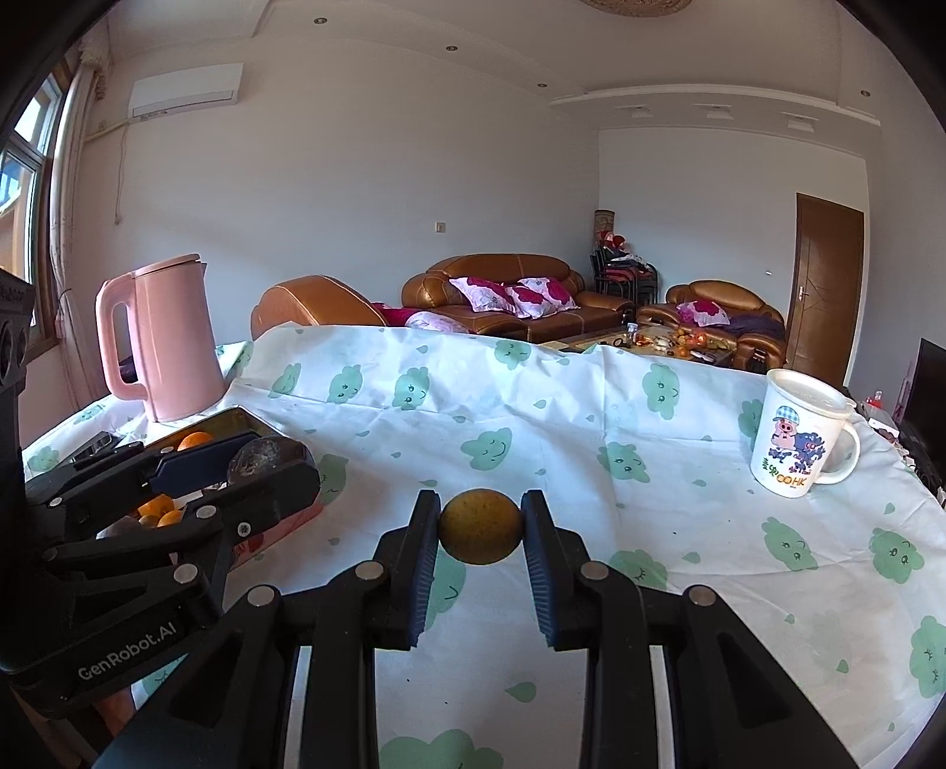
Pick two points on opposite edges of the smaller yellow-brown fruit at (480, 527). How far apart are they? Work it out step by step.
True size ≈ 2.5 cm
Edges: (480, 488), (480, 565)
Size in the image = 565 − 488 = 77 px
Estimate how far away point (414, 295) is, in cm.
264.1
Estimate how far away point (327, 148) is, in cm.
193.3
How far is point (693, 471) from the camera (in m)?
0.288
